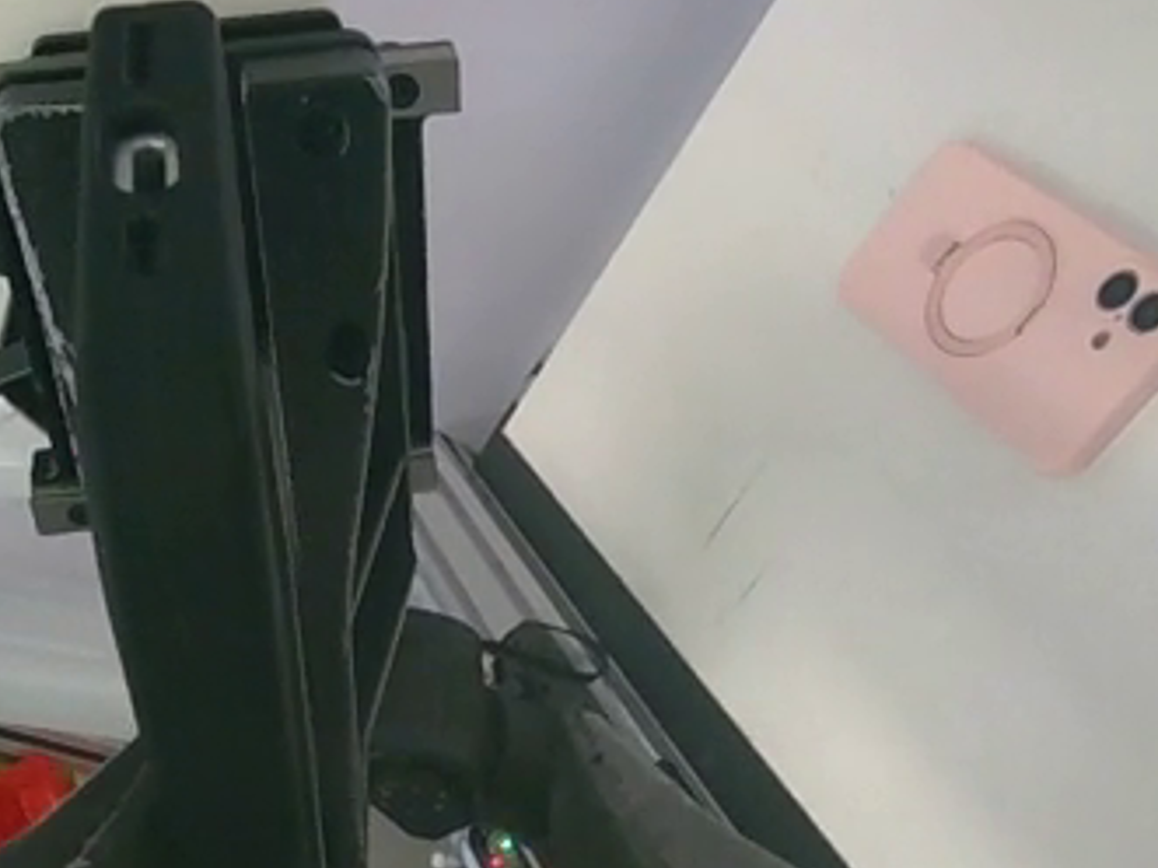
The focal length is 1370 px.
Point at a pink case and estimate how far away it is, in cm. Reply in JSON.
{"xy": [995, 281], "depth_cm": 53.2}
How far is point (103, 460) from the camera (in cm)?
10.8
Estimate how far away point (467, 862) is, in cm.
71.0
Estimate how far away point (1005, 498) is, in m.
0.503
